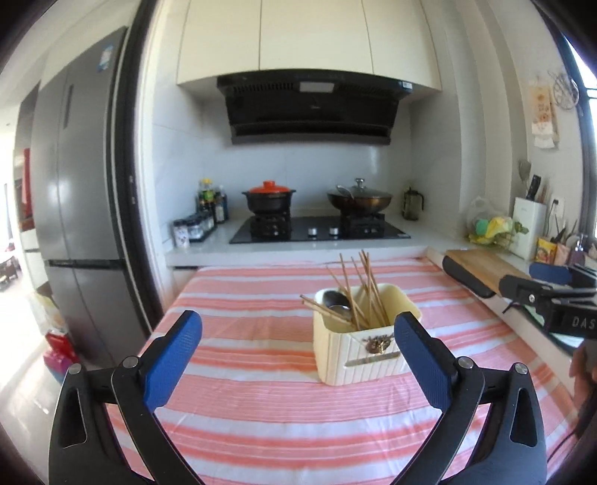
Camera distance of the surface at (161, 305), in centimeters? 77.9cm
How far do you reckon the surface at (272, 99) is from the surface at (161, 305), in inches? 41.4in
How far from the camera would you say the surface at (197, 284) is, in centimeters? 67.1cm
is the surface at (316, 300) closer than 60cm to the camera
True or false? True
